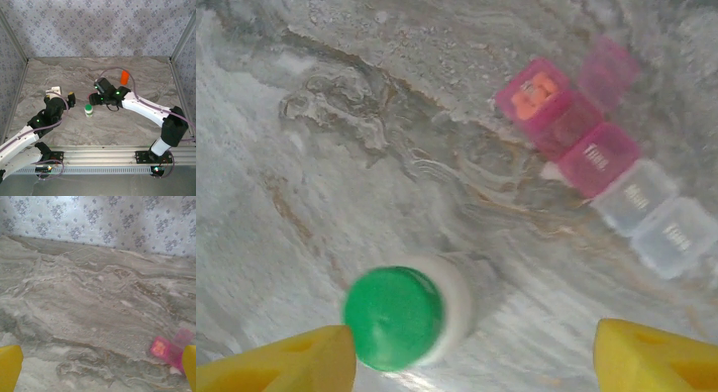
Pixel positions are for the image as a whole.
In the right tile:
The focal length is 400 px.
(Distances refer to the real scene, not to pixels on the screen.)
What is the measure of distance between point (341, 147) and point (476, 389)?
19.3 cm

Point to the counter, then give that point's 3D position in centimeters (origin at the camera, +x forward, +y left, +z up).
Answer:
[297, 71], at (31.9, 12.8, 10.0)

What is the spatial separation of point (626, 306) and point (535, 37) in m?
0.180

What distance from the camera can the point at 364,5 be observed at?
30.6 centimetres

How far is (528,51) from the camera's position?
262 millimetres

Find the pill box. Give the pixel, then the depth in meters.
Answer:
(600, 157), 0.218 meters

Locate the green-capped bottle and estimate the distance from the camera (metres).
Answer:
(398,316), 0.150 metres

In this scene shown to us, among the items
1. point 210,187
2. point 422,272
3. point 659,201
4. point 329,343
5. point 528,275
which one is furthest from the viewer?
point 210,187

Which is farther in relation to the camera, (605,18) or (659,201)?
(605,18)

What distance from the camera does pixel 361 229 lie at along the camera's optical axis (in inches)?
11.19

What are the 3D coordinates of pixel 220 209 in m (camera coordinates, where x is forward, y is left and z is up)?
(0.326, 0.193, -0.011)

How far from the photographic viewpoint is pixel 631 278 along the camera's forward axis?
0.744 feet

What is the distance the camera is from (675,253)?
0.201 m

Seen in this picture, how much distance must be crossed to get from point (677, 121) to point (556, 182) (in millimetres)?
79

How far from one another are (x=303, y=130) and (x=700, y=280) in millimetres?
290

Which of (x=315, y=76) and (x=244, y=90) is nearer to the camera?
(x=315, y=76)

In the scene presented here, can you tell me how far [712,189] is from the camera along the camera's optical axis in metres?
0.219

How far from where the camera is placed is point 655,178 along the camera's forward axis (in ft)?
0.683

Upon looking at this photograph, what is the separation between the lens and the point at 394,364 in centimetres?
15.0

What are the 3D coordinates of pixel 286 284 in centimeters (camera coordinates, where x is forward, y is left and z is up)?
(29.8, 12.7, -6.6)
